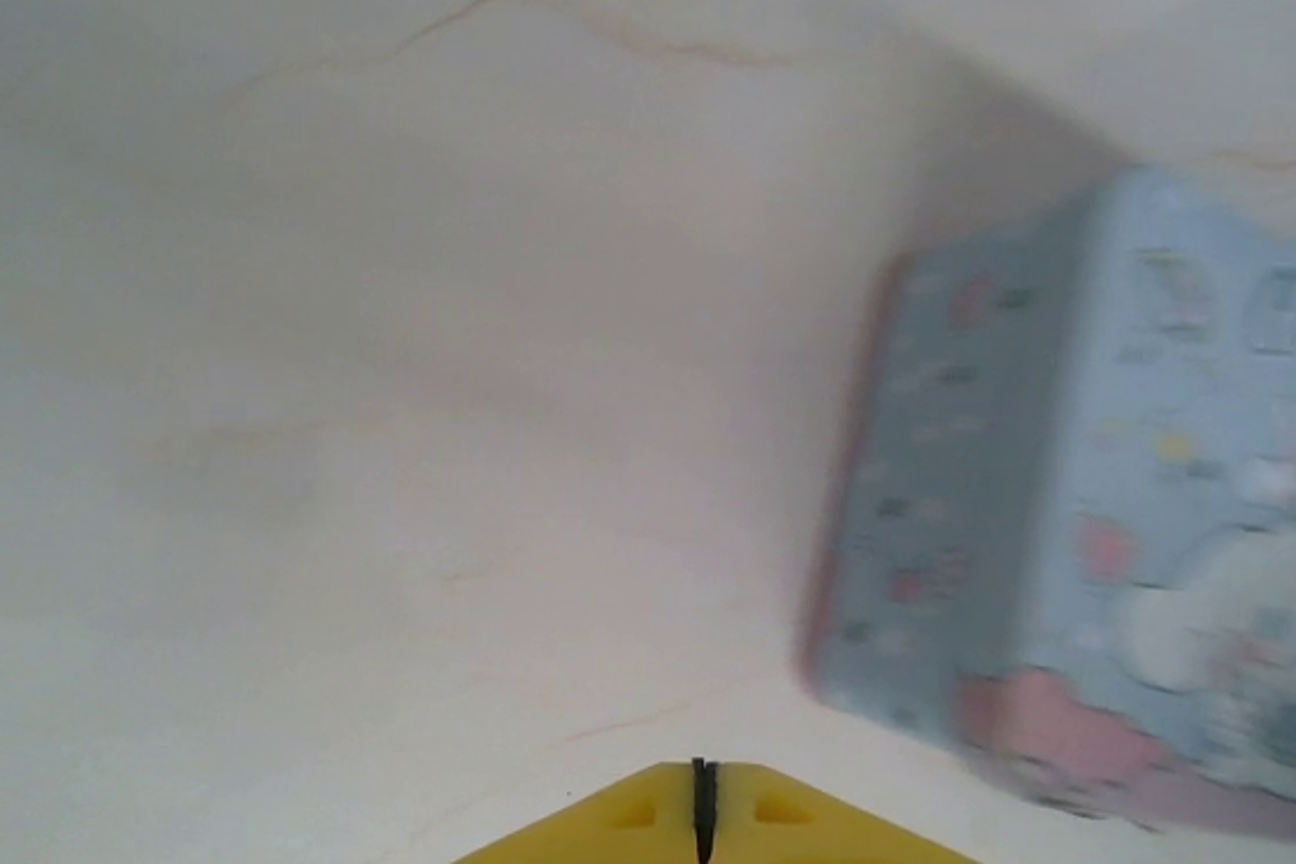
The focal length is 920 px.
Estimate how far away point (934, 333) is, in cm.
21.8
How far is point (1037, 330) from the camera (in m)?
0.18
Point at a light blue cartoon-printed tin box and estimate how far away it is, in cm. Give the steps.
Position in the image: (1157, 523)
Endpoints: (1112, 814), (1187, 189)
Size in the image = √((1187 − 1112)² + (814 − 189)²) = 629 px
Physical size ≈ 12.7 cm
Depth = focal length × physical size / size in the image = 920 × 12.7 / 629 = 18.6 cm
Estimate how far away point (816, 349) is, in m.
0.24
